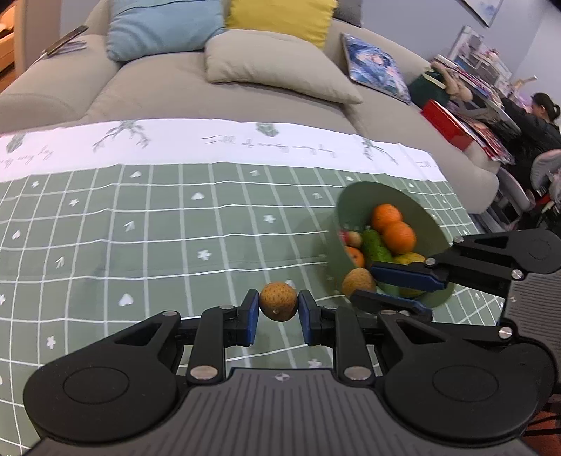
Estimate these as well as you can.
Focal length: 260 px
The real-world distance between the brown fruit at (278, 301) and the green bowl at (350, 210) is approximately 252 mm.
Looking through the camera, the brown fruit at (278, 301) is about 146 mm away.
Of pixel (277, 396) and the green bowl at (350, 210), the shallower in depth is pixel (277, 396).
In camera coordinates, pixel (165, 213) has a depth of 316 mm.
